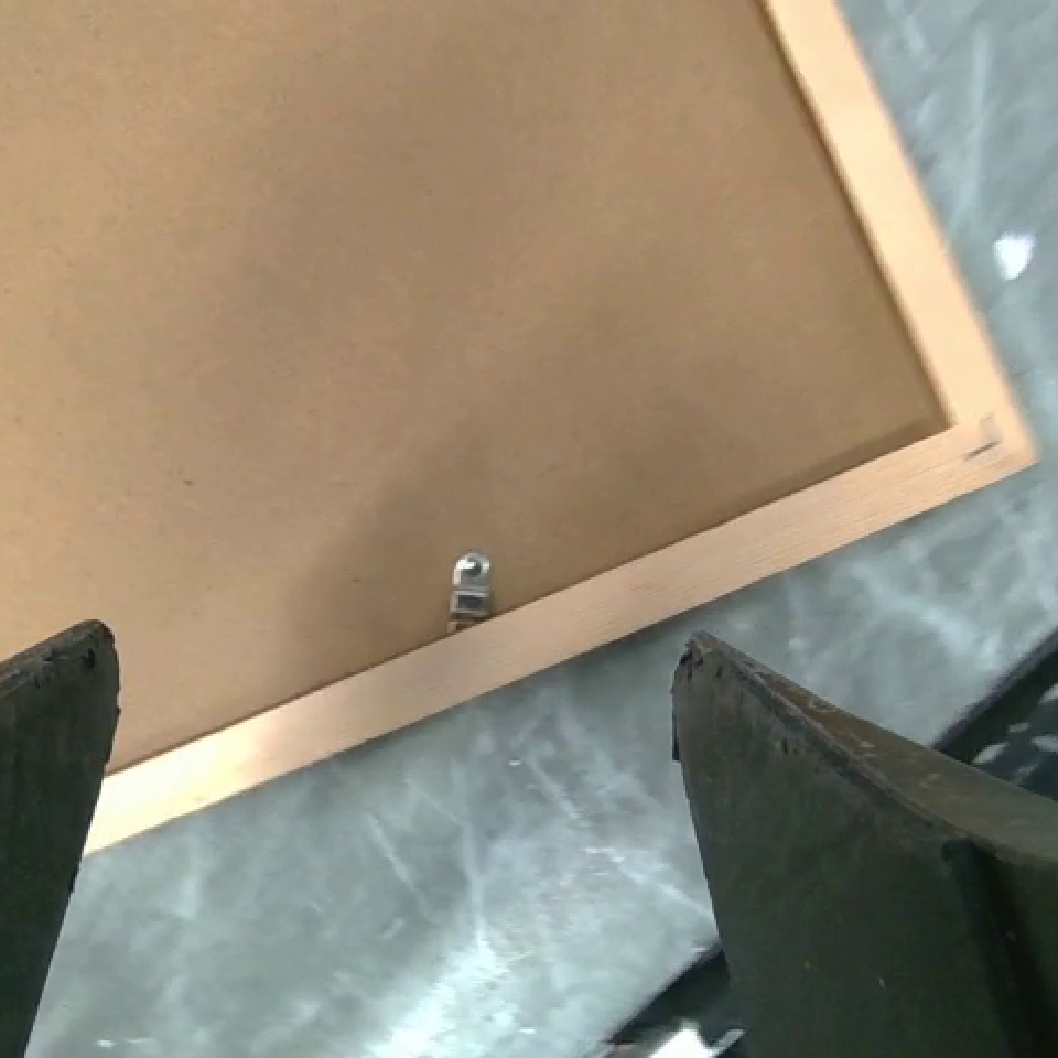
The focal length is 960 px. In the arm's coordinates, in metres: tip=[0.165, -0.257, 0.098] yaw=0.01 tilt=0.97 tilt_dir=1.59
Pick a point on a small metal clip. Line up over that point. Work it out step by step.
Small metal clip: at (468, 585)
Going straight down, the gripper lands at: (410, 635)
Error right in the picture: about 0.013 m
Error up in the picture: about 0.011 m
Picture right, in the arm's axes = (cos(yaw), sin(yaw)) = (cos(0.01), sin(0.01)) = (1.000, 0.010)
Picture up, in the arm's axes = (-sin(yaw), cos(yaw)) = (-0.010, 1.000)
Move = error right * picture right + error up * picture up = 0.013 * (1.000, 0.010) + 0.011 * (-0.010, 1.000) = (0.013, 0.011) m
Target = tip + move = (0.165, -0.257) + (0.013, 0.011) = (0.178, -0.246) m
Distance to move = sqrt(0.013^2 + 0.011^2) = 0.017 m
Lined up before moving (within 0.02 m)? 0.017 < 0.02, so yes
